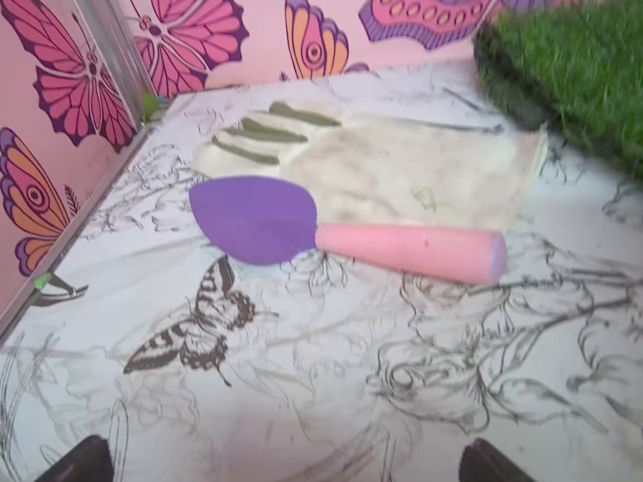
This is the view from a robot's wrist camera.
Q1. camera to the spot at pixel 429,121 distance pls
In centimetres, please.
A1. Approximately 32.0 centimetres.

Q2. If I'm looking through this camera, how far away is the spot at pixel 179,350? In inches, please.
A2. Maybe 7.8 inches.

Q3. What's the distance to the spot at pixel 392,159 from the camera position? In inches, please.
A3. Roughly 10.9 inches.

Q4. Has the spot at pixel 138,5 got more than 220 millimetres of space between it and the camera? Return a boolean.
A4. True

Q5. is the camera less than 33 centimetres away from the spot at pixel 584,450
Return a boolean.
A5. True

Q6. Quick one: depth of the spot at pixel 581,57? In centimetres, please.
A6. Roughly 28.2 centimetres.

